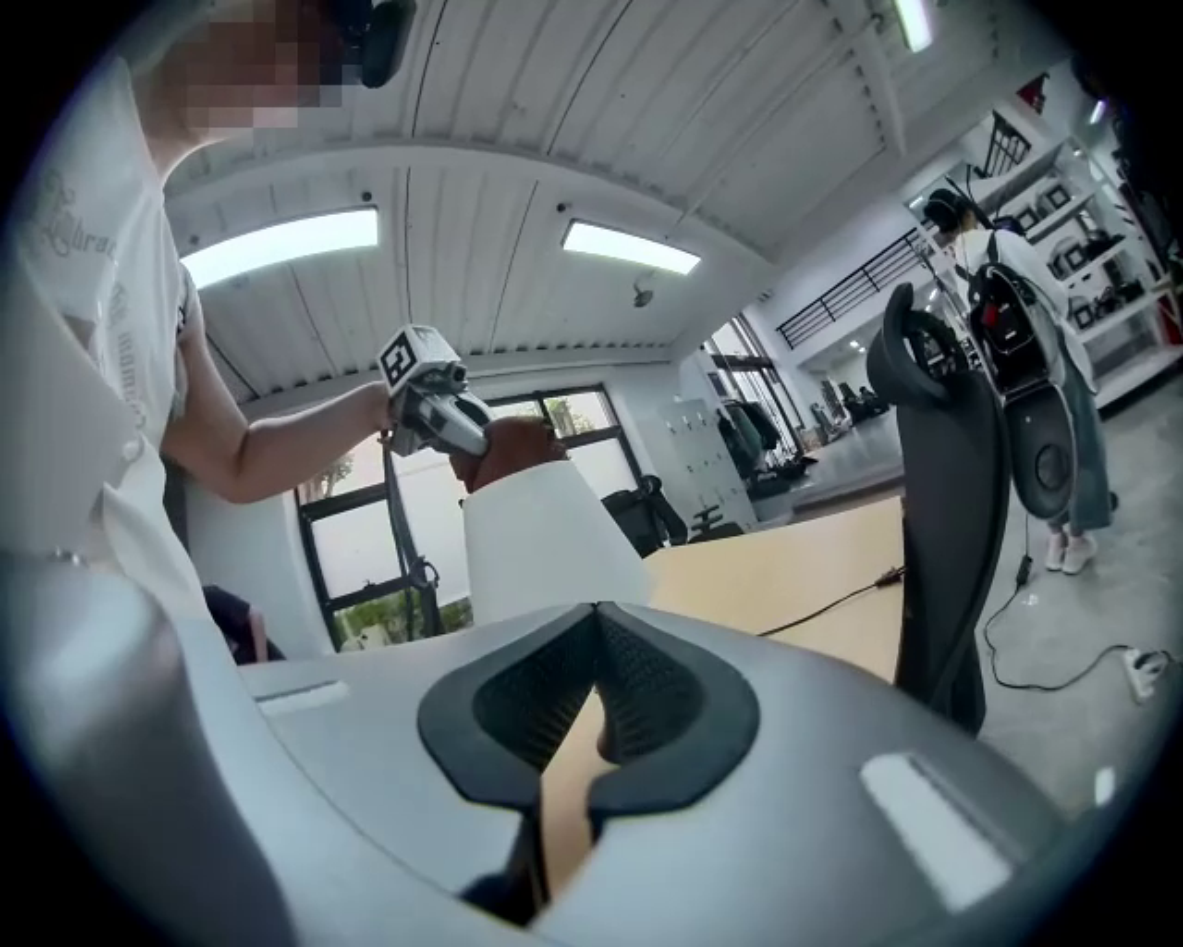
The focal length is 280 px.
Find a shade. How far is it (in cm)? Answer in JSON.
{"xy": [548, 537], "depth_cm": 25.3}
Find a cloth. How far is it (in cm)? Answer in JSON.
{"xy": [509, 448], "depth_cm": 30.1}
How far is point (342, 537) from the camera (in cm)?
191.1
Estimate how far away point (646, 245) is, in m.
1.553
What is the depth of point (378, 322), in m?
1.643
